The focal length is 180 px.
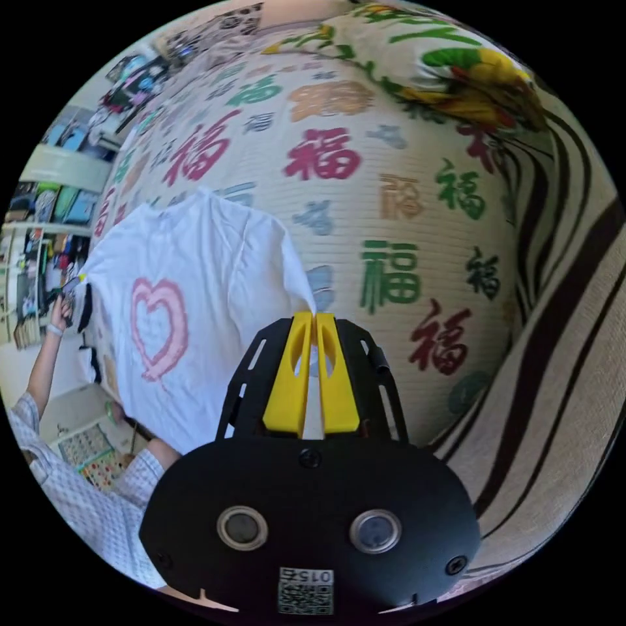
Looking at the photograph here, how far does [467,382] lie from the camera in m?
0.22

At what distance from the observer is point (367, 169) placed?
20.0 cm

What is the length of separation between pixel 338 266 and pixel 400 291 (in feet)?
0.28

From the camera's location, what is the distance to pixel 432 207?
195 millimetres

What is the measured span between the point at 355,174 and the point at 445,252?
16.1 centimetres

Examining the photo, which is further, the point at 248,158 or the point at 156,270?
the point at 156,270

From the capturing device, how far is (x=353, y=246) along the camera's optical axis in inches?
8.59

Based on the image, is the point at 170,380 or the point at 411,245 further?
the point at 170,380

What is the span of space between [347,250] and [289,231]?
0.08 meters

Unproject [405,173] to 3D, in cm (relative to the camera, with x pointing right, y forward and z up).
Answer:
(12.7, 19.2, 20.1)

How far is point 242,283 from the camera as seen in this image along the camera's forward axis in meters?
0.24

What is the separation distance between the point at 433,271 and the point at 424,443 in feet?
0.93

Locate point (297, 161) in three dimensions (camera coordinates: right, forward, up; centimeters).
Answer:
(-2.5, 21.1, 22.6)

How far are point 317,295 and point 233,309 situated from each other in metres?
0.12

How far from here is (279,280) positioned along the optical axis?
233 millimetres

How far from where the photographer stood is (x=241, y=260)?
0.24 m

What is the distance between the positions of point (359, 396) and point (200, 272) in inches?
11.29

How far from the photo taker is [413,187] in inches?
7.65

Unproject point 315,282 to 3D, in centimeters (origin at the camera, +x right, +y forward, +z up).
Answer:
(0.0, 22.8, 4.3)

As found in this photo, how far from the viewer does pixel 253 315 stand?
9.57 inches
